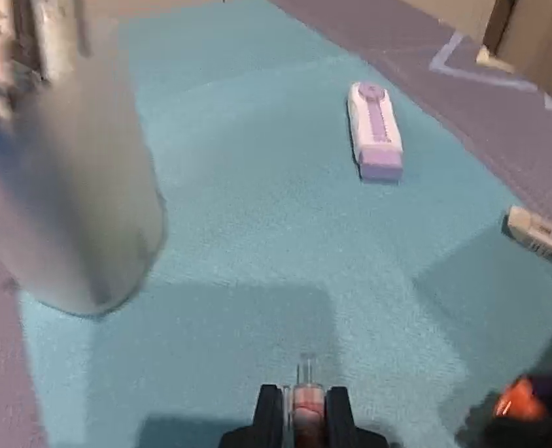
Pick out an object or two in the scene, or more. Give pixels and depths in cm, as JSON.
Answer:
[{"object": "counter", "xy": [240, 236], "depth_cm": 17.3}]

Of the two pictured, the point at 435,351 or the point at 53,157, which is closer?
the point at 53,157

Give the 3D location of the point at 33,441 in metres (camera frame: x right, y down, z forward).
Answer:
(-0.093, 0.075, 0.113)

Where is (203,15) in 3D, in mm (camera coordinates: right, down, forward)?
(-72, -206, 350)

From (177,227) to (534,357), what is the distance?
16.5 centimetres

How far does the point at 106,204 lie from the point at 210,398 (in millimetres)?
74

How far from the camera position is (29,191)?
97mm

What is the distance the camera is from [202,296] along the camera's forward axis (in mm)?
154

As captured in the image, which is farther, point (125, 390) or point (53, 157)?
point (125, 390)

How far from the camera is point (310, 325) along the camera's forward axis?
145 millimetres

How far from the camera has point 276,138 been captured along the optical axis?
0.22m

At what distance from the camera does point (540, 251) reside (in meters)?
0.17

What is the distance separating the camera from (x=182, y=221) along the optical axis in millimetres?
179

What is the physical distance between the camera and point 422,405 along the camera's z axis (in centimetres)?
12.3

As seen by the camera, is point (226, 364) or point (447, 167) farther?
point (447, 167)

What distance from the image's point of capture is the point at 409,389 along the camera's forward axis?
0.13 metres

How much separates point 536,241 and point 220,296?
150 mm

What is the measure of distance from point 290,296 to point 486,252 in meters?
0.10
